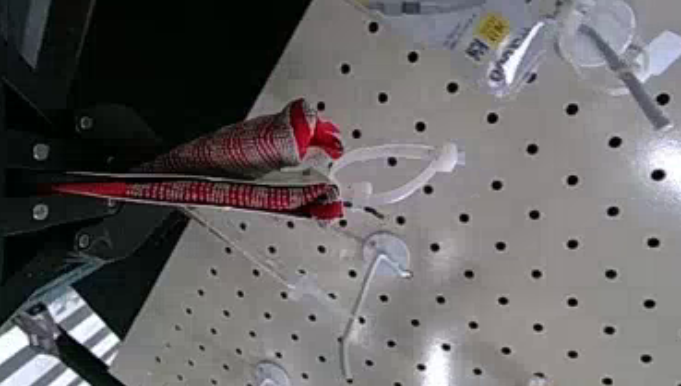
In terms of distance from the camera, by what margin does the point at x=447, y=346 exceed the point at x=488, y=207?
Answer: 4.6 cm
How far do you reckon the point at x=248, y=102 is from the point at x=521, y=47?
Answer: 19.8 cm
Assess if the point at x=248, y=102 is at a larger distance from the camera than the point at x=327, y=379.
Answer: Nope
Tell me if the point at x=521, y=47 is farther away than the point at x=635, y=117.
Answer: Nope
